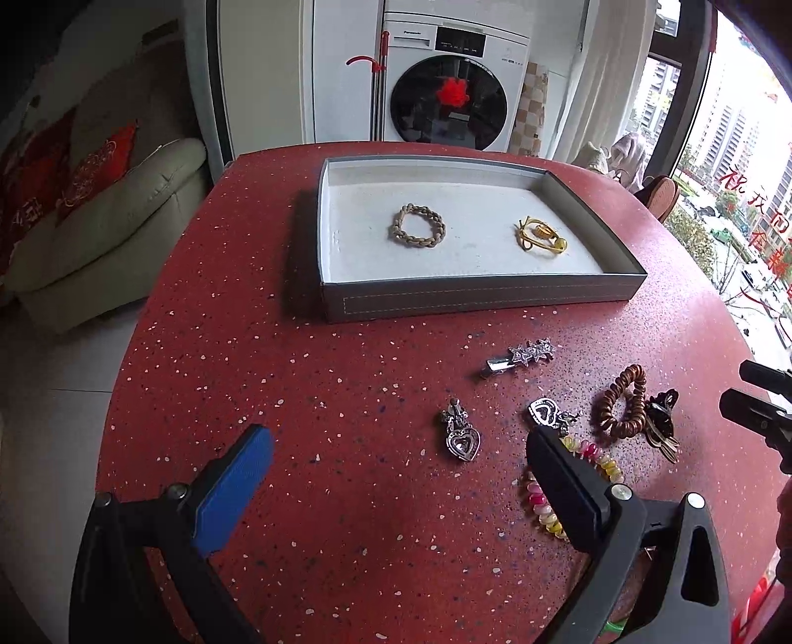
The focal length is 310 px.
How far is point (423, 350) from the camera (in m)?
0.194
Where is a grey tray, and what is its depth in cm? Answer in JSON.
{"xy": [480, 297], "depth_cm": 20.4}
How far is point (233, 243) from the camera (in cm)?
25.5
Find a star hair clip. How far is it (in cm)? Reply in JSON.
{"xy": [520, 354], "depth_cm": 18.6}
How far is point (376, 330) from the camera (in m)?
0.202
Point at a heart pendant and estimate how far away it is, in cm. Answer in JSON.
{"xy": [461, 436], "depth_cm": 15.8}
